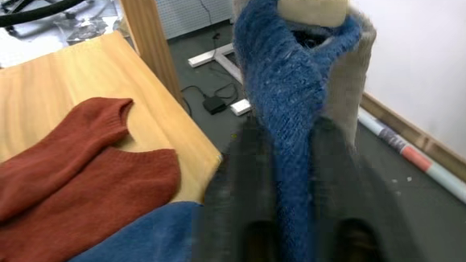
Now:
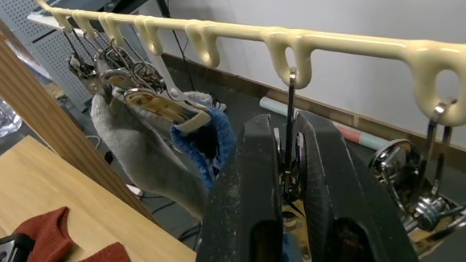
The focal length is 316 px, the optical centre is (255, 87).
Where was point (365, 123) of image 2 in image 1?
[441, 153]
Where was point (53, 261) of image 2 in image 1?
[106, 141]
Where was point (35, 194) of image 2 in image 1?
[107, 80]
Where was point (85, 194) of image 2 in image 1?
[153, 95]
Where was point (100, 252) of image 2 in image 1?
[154, 152]
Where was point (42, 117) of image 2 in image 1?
[137, 9]
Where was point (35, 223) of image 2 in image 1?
[100, 103]
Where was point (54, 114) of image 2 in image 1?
[148, 10]
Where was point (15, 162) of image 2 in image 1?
[99, 48]
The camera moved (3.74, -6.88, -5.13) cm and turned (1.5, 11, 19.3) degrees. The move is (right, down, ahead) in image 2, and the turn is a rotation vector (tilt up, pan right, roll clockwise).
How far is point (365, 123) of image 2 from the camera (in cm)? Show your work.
Same point in image 1: (441, 153)
Lens distortion: small
Without the rotation = (441, 153) rotated by (-1.5, -11, -19.3) degrees = (379, 105)
Parallax in y = 105 - 123 = -18 px
Pixels from centre = 105 - 87 = 18 px
Depth = (focal length * move down - pixels from centre * move ahead) / parallax = (316 * (-6.88) - 18 * (-5.13)) / (-18) = (-2174.08 - (-92.34)) / (-18) = -2081.74 / (-18) = 115.7 cm
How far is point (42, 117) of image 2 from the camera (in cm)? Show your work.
Same point in image 1: (137, 9)
Lens distortion: small
Without the rotation = (137, 9) rotated by (-1.5, -11, -19.3) degrees = (43, 68)
Parallax in y = 68 - 117 = -49 px
Pixels from centre = 68 - 87 = -19 px
Depth = (focal length * move down - pixels from centre * move ahead) / parallax = (316 * (-6.88) - (-19) * (-5.13)) / (-49) = (-2174.08 - 97.47) / (-49) = -2271.55 / (-49) = 46.4 cm
